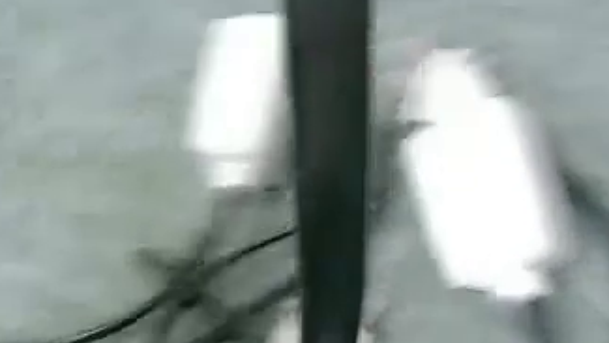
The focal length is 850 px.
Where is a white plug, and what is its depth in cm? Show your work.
Position in the image: (240, 92)
Opposite edges: (237, 17), (237, 188)
Size in the image = 188 − 17 = 171 px
True size ≈ 5.2 cm
Distance from the camera = focal length × true size / size in the image = 850 × 5.2 / 171 = 25.8 cm
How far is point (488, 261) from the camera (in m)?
0.24
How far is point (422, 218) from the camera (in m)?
0.26
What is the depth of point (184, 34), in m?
0.31
